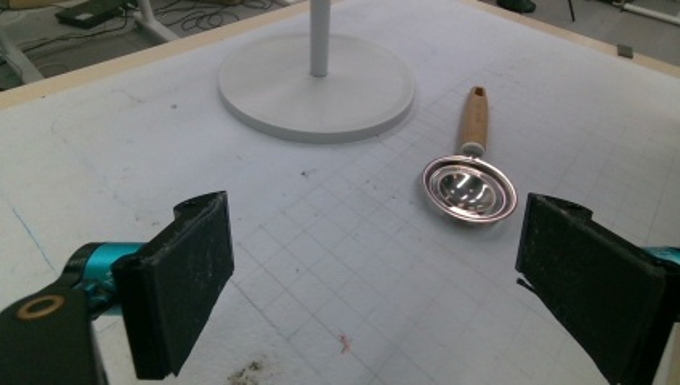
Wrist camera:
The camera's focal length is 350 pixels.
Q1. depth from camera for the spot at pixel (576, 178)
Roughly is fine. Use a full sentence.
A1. From where the picture was taken, the spot at pixel (576, 178) is about 12 inches away.

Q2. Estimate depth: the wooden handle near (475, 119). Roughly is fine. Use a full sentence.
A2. The distance from the camera to the wooden handle near (475, 119) comes out to 13 inches.

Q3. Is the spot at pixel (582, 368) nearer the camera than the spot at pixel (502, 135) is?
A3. yes

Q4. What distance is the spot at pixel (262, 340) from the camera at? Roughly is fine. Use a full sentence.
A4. From where the picture was taken, the spot at pixel (262, 340) is about 8 inches away.

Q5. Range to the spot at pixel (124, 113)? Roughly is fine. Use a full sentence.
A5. Looking through the camera, the spot at pixel (124, 113) is about 13 inches away.

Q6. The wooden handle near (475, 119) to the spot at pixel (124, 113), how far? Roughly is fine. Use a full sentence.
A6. The spot at pixel (124, 113) lies at a distance from the wooden handle near (475, 119) of about 13 inches.

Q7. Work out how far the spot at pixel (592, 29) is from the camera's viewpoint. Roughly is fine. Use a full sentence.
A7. The photo places the spot at pixel (592, 29) at a depth of 94 inches.

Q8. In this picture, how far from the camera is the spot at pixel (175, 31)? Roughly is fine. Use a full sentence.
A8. The spot at pixel (175, 31) is at a depth of 71 inches.

